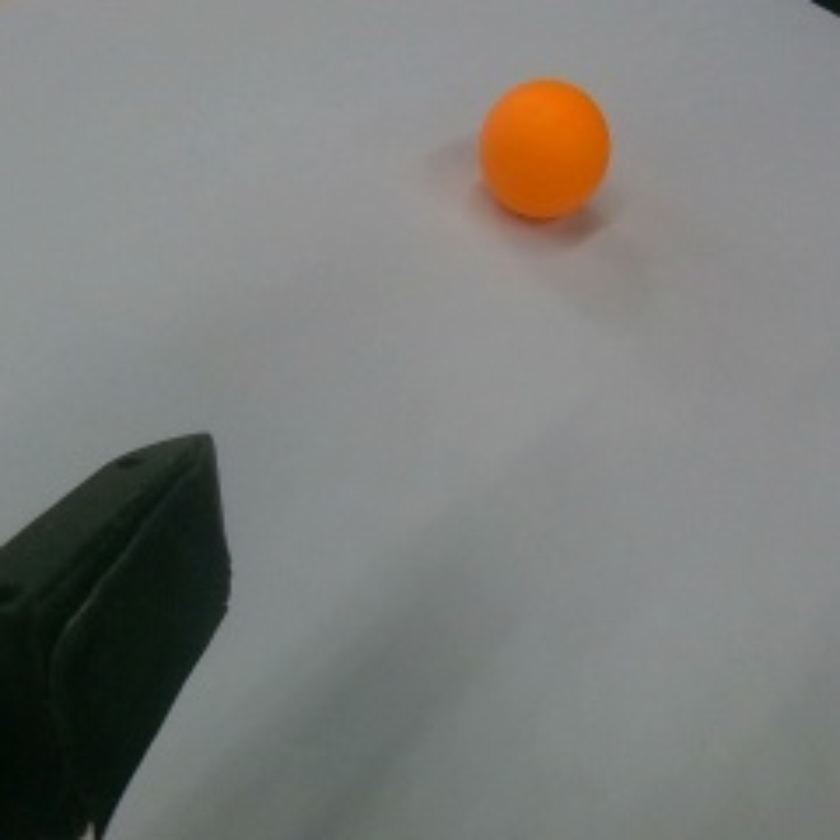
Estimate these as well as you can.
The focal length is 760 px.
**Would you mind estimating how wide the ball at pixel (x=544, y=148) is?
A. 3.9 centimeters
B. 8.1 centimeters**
A.

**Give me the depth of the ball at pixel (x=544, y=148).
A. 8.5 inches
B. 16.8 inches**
A.

